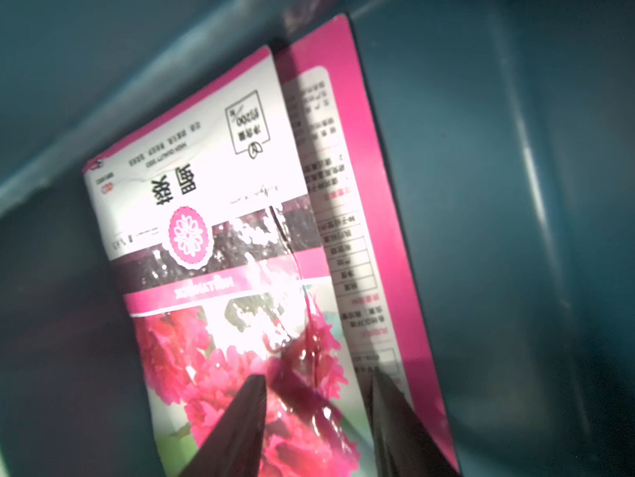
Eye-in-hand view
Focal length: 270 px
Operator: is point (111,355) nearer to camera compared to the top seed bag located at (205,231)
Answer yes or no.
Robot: No
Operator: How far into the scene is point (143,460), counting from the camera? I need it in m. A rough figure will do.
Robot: ~0.13 m
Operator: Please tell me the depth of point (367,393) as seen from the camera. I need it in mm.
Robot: ~93 mm
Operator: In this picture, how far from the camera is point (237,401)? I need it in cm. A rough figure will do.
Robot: ~8 cm
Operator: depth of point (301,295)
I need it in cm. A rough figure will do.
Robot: ~9 cm
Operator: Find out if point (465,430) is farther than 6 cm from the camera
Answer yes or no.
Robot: Yes
